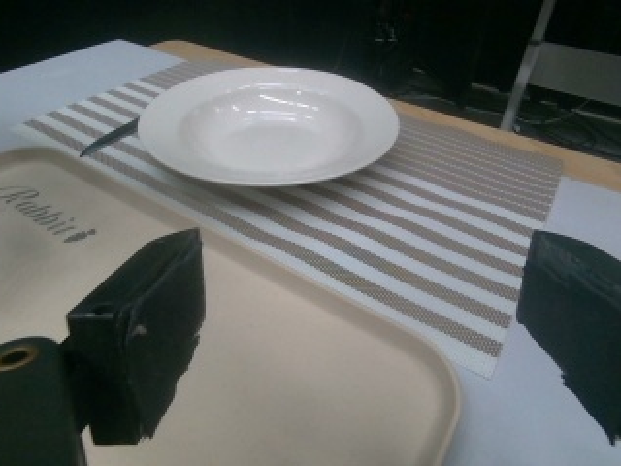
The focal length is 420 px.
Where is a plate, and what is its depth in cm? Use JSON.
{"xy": [249, 127], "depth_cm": 39.5}
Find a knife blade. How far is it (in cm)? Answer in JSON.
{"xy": [109, 138], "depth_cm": 38.1}
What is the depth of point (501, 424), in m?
0.198
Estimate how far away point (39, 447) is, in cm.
4.5
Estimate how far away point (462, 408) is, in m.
0.203
